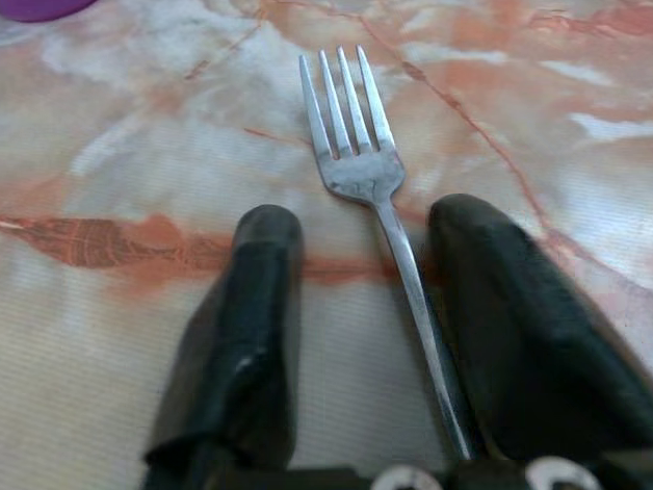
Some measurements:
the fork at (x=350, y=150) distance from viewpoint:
12.5 centimeters
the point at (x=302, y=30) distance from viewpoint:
17.5 centimeters
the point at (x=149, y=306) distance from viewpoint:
10.2 centimeters
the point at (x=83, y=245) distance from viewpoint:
11.6 centimeters
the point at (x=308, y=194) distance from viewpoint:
12.0 centimeters
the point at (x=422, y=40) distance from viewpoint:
16.2 centimeters
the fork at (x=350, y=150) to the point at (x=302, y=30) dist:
8.2 centimeters
